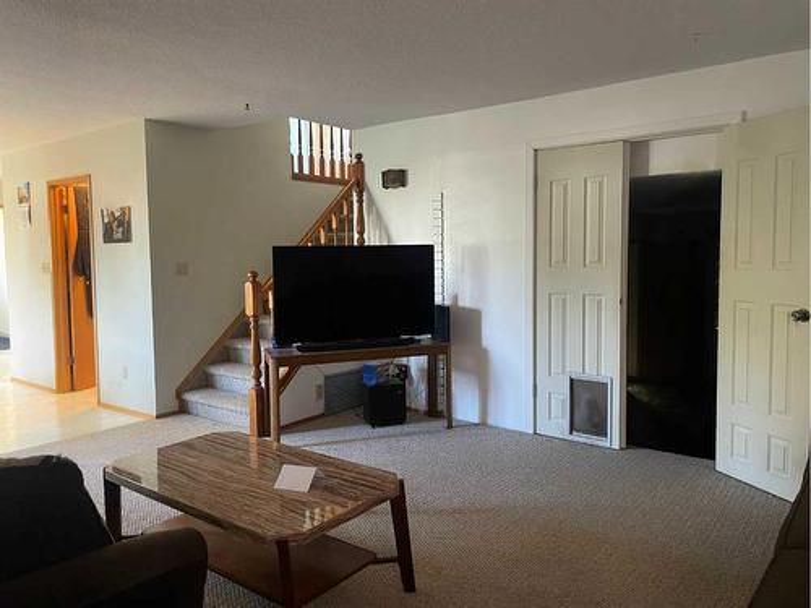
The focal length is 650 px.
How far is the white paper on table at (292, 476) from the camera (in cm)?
248.0
